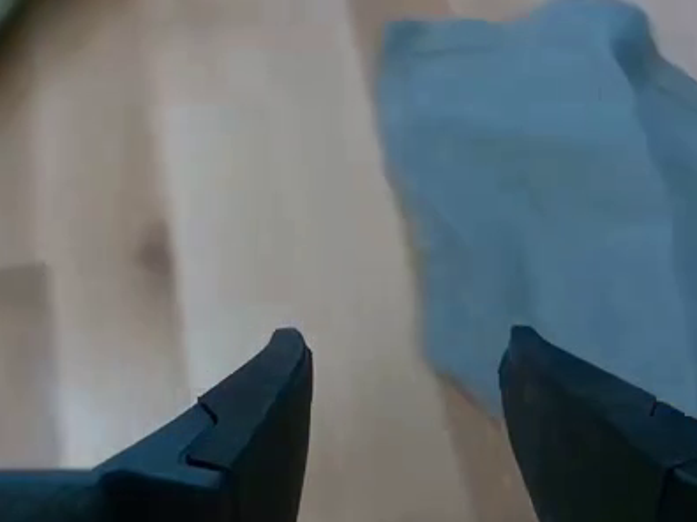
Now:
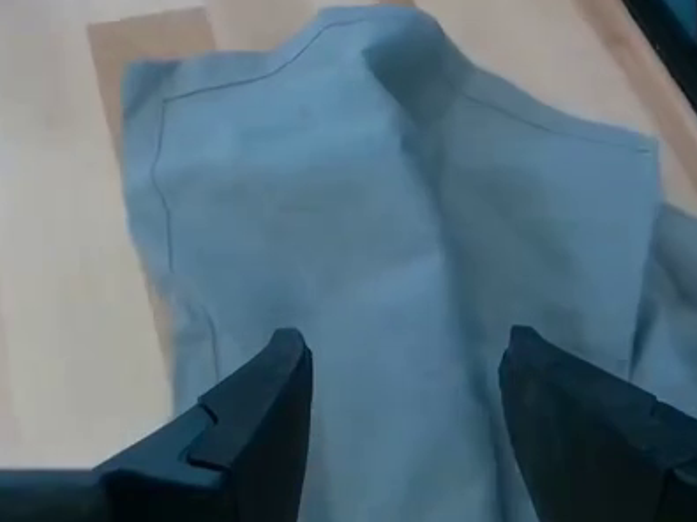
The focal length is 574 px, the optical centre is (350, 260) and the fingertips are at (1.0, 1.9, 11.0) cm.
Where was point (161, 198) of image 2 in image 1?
[408, 138]
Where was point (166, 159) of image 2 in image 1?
[413, 105]
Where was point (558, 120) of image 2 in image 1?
out of view
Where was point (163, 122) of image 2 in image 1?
[411, 72]
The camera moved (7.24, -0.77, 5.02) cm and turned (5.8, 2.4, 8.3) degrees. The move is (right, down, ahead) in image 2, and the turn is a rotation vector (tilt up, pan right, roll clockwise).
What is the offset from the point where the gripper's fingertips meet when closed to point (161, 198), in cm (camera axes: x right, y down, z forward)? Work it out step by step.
Match in image 1: (408, 138)
Lens distortion: small
Without the rotation = (408, 138) rotated by (-5.8, -2.4, -8.3) degrees = (369, 193)
Parallax in x = 369 - 161 = 208 px
Pixels from centre = 369 - 350 = 19 px
Depth = (focal length * move right - pixels from centre * move ahead) / parallax = (574 * 7.24 - 19 * 5.02) / 208 = (4155.76 - 95.38) / 208 = 4060.38 / 208 = 19.5 cm
Right of the camera = (x - centre x) * depth / focal length = (161 - 350) * 19.5 / 574 = -6.4 cm
Down from the camera = (y - centre y) * depth / focal length = (198 - 260) * 19.5 / 574 = -2.1 cm
From the fingertips = (right, down, depth) - fingertips = (-6.4, -2.1, 19.5) - (1.0, 1.9, 11.0) = (-7.4, -4.0, 8.5) cm
Would the fingertips close on that exact spot? no
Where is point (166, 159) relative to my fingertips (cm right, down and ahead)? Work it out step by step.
Match in image 1: (413, 105)
Lens distortion: small
Without the rotation = (413, 105) rotated by (-5.8, -2.4, -8.3) degrees = (369, 161)
Parallax in x = 369 - 166 = 203 px
Pixels from centre = 369 - 350 = 19 px
Depth = (focal length * move right - pixels from centre * move ahead) / parallax = (574 * 7.24 - 19 * 5.02) / 203 = (4155.76 - 95.38) / 203 = 4060.38 / 203 = 20.0 cm
Right of the camera = (x - centre x) * depth / focal length = (166 - 350) * 20.0 / 574 = -6.4 cm
Down from the camera = (y - centre y) * depth / focal length = (159 - 260) * 20.0 / 574 = -3.5 cm
From the fingertips = (right, down, depth) - fingertips = (-6.4, -3.5, 20.0) - (1.0, 1.9, 11.0) = (-7.4, -5.4, 9.0) cm
Would the fingertips close on that exact spot? no
